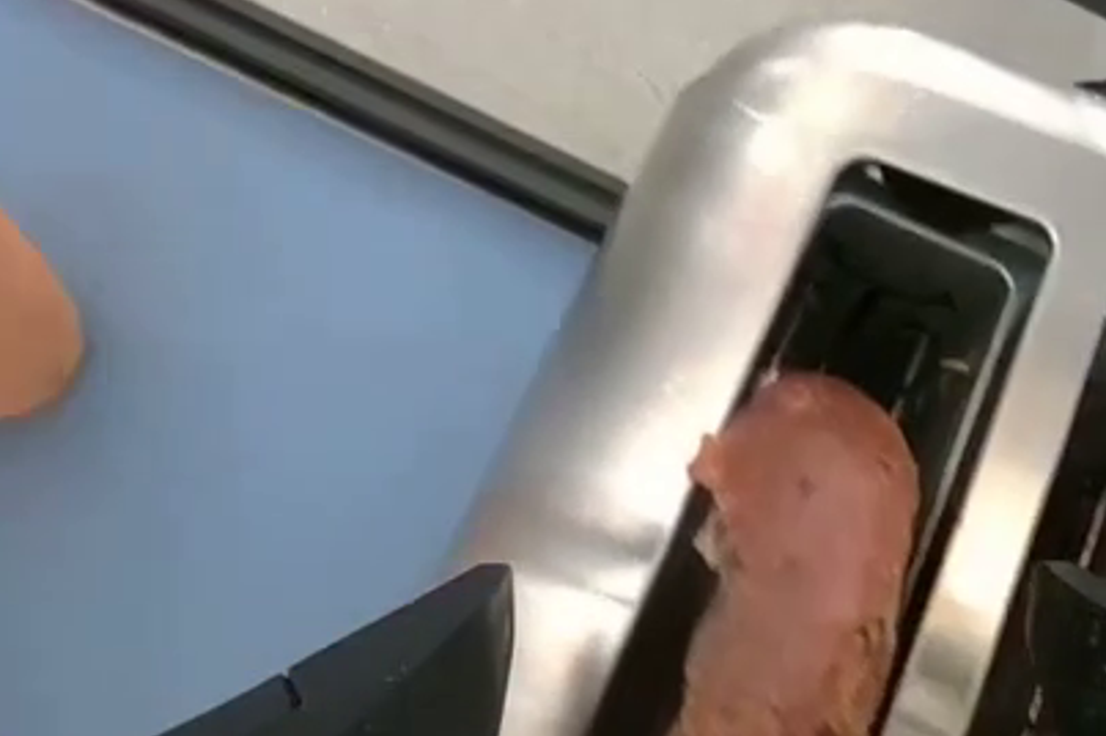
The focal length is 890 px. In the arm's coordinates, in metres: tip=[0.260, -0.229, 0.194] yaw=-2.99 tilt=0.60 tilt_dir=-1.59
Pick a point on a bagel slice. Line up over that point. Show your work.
Bagel slice: pixel (802, 630)
Where the gripper would land: (770, 594)
Offset right in the image ≈ 0.002 m
Offset up in the image ≈ -0.004 m
Image right, in the arm's axes = (cos(yaw), sin(yaw)) = (cos(-2.99), sin(-2.99)) = (-0.989, -0.151)
Image up, in the arm's axes = (-sin(yaw), cos(yaw)) = (0.151, -0.989)
Move = offset right × image right + offset up × image up = 0.002 × (-0.989, -0.151) + (-0.004) × (0.151, -0.989) = (-0.003, 0.004) m
New position = tip + move = (0.260, -0.229) + (-0.003, 0.004) = (0.257, -0.225) m
Distance to move = √((-0.003)² + 0.004²) = 0.005 m
Lined up already (within 0.02 m)? 0.005 < 0.02, so yes
